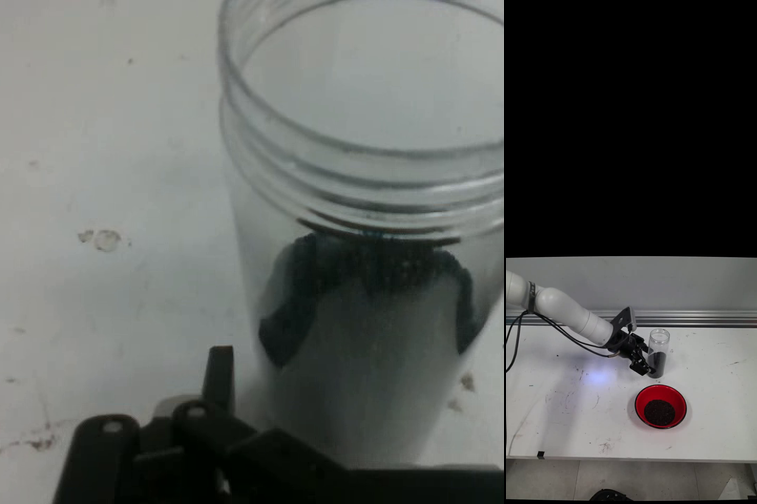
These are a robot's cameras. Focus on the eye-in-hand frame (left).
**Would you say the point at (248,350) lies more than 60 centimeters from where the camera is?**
no

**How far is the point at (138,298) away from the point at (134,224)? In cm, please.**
Looks like 4.2 centimeters.

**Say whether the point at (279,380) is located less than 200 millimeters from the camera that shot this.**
no

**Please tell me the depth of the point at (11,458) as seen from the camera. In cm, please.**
Maybe 25.2 centimeters.

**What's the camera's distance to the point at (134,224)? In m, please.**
About 0.312 meters from the camera.

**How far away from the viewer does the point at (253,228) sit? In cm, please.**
30.0 centimeters.

